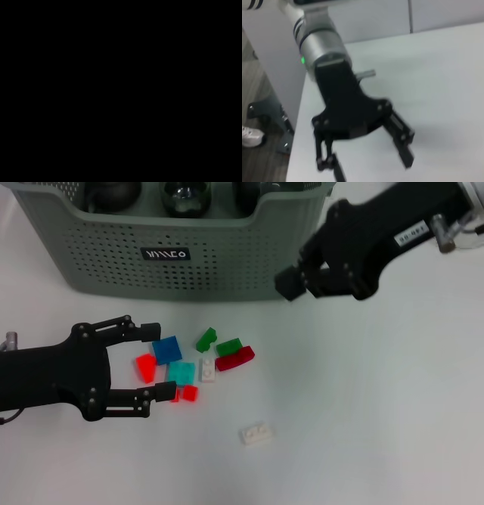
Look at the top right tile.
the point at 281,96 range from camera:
0.896 meters
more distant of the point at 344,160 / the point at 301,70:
The point at 301,70
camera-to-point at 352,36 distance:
0.751 meters
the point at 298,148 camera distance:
0.538 meters
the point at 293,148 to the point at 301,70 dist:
0.322 meters
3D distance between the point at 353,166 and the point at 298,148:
0.108 meters
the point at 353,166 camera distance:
0.493 meters
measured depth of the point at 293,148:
0.540 meters
